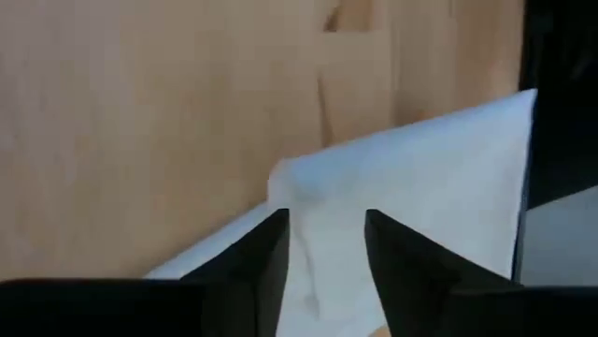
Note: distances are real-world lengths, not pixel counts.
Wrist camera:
**Question:** Determine the distance from the point at [229, 315] to the point at [68, 189]. A rough figure will do.
**Answer:** 15cm

**Question:** Tell me how far into the scene the point at [92, 210] sits, measured from the camera. A rough figure will do.
**Answer:** 15cm

**Question:** From the camera, how far is the point at [68, 189]? A rough figure will do.
**Answer:** 15cm

**Question:** What distance is there between the point at [149, 159] and the point at [62, 153]? A rough figure will do.
**Answer:** 4cm

